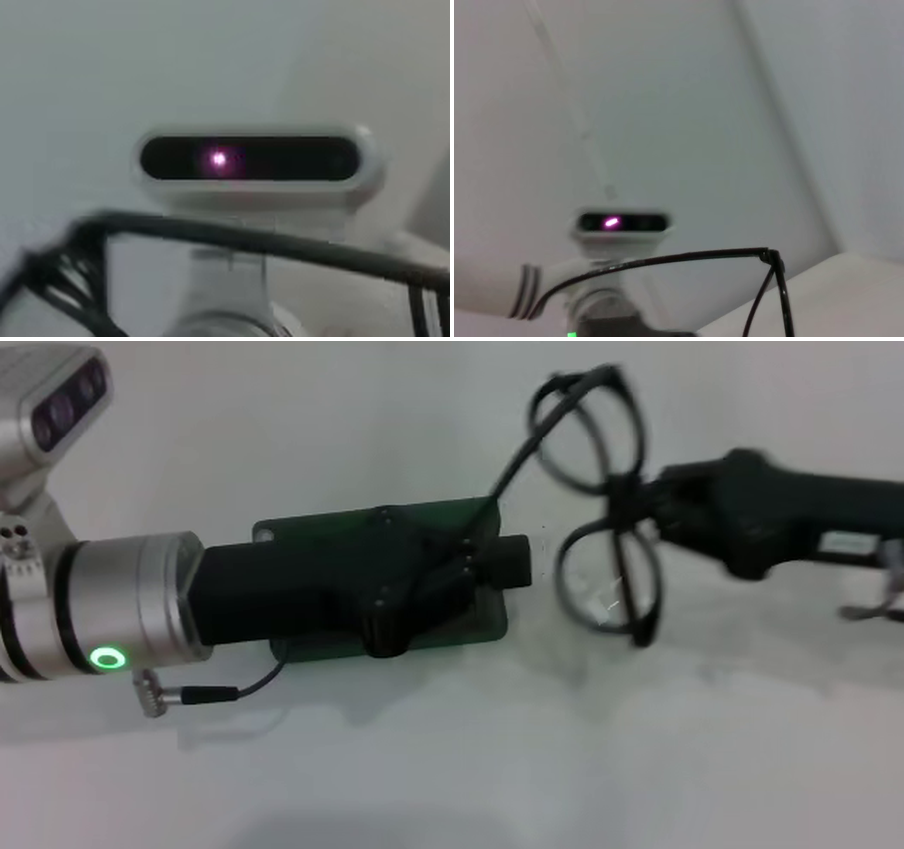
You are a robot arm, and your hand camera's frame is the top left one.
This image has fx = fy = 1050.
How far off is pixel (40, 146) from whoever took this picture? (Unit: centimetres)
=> Roughly 77.4 cm
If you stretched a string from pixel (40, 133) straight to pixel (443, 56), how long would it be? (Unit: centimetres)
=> Roughly 92.6 cm
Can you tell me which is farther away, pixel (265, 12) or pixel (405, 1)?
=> Pixel (405, 1)
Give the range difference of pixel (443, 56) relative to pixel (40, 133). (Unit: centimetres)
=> Roughly 79.7 cm
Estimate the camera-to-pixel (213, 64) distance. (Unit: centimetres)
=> Roughly 77.9 cm
